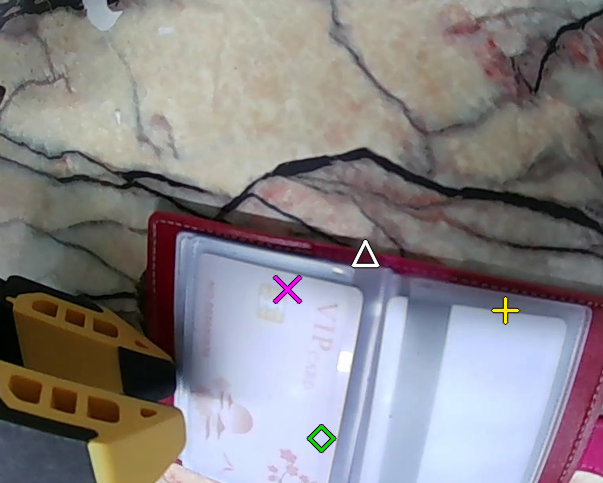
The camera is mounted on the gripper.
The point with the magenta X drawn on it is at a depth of 0.162 metres.
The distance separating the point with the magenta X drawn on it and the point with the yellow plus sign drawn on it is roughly 0.065 metres.
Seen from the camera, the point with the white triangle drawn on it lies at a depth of 0.159 metres.
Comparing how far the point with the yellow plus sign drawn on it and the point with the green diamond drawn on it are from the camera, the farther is the point with the green diamond drawn on it.
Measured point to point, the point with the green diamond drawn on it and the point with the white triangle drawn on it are 0.064 metres apart.
